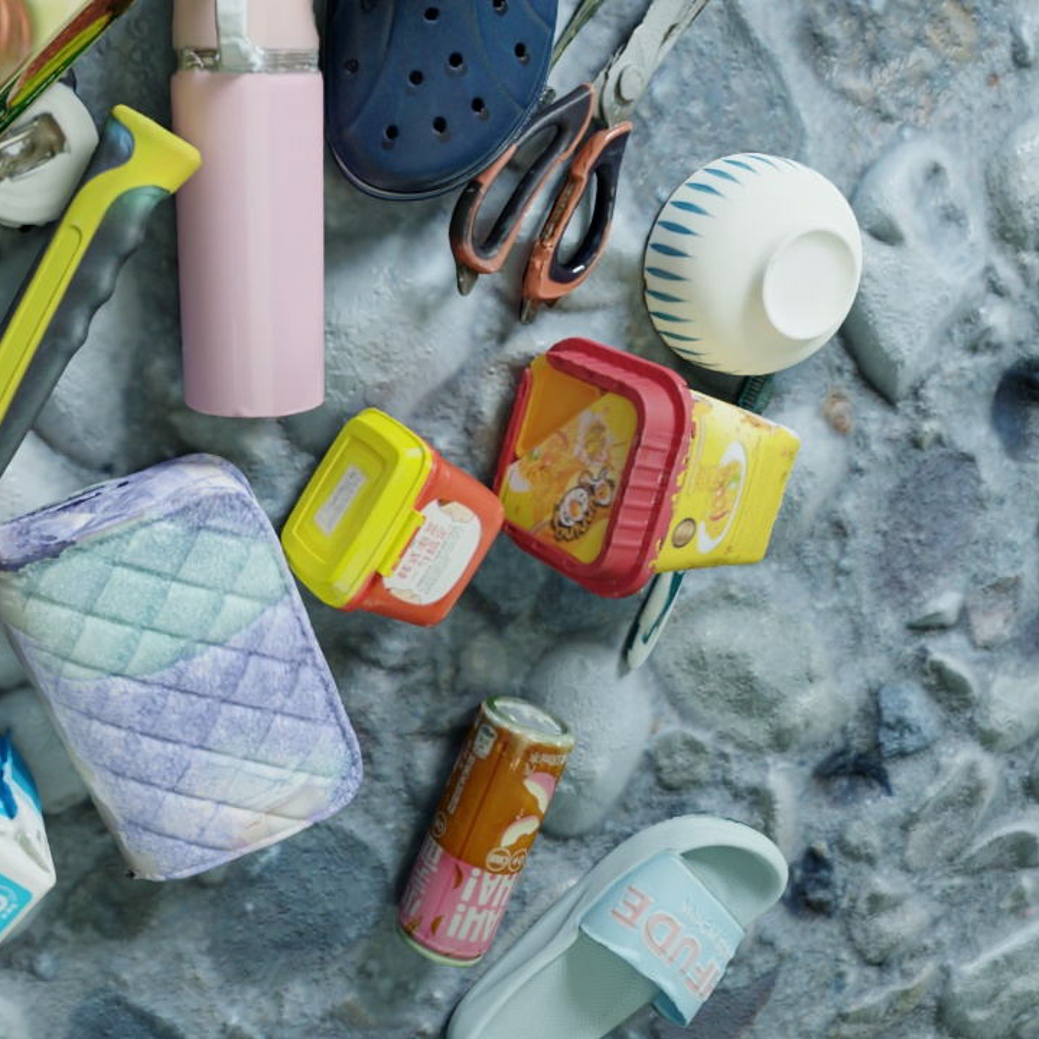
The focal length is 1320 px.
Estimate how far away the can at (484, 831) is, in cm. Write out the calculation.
Endpoints: (534, 705), (428, 957)
Real size: about 15.5 cm
Apparent size = sqrt((534 - 428)^2 + (957 - 705)^2) = 273 px
Distance from the camera = focal length * real size / apparent size = 1320 * 15.5 / 273 = 74.9 cm
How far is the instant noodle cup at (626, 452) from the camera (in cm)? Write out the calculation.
Endpoints: (505, 434), (772, 532)
Real size: about 14.7 cm
Apparent size = sqrt((772 - 505)^2 + (532 - 434)^2) = 284 px
Distance from the camera = focal length * real size / apparent size = 1320 * 14.7 / 284 = 68.3 cm
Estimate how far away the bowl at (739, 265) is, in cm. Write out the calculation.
Endpoints: (752, 152), (752, 376)
Real size: about 11.7 cm
Apparent size = 376 - 152 = 224 px
Distance from the camera = focal length * real size / apparent size = 1320 * 11.7 / 224 = 68.9 cm
